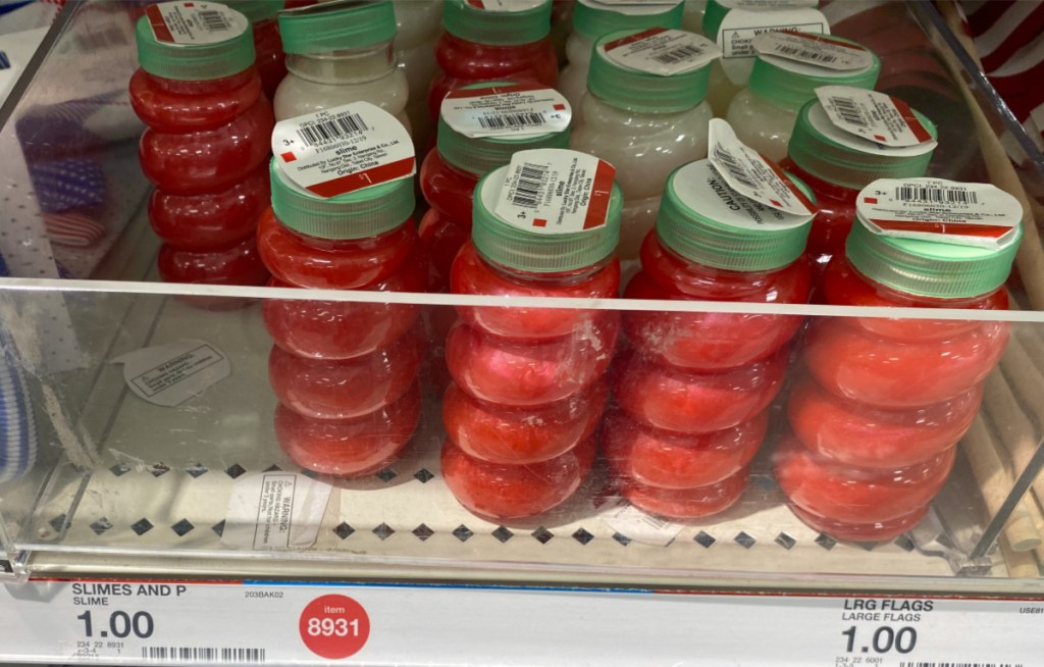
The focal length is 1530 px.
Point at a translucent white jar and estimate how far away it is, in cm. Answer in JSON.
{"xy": [641, 133], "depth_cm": 61.4}
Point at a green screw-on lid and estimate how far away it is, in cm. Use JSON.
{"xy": [928, 264], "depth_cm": 52.8}
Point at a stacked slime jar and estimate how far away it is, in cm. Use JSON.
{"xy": [529, 351], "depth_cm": 54.6}
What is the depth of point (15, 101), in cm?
61.6
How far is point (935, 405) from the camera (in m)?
0.558
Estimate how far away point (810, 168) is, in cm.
59.6
